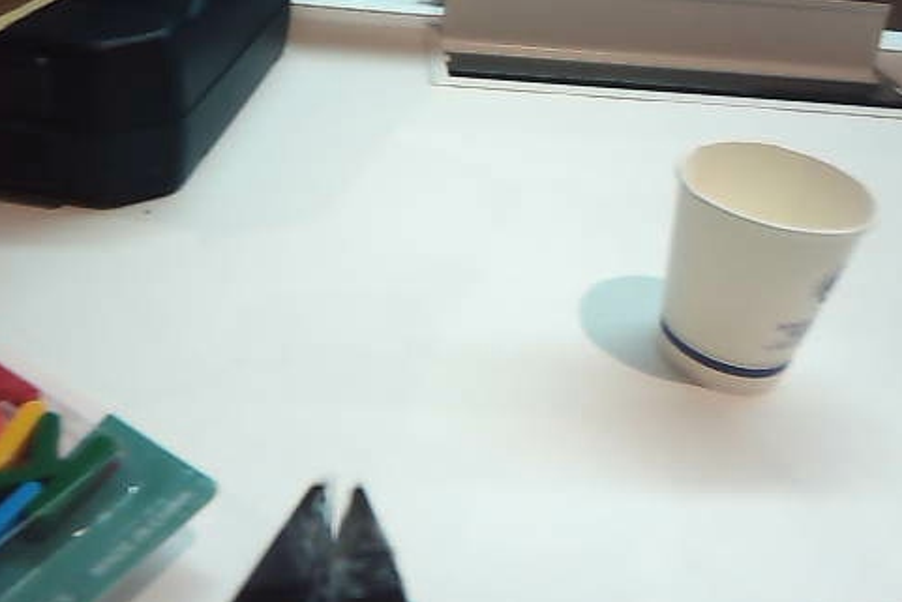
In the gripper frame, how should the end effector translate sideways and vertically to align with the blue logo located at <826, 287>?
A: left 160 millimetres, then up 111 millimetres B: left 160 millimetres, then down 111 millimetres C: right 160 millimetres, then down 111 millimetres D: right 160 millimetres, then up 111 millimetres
C

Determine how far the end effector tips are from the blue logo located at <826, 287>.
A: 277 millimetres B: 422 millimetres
A

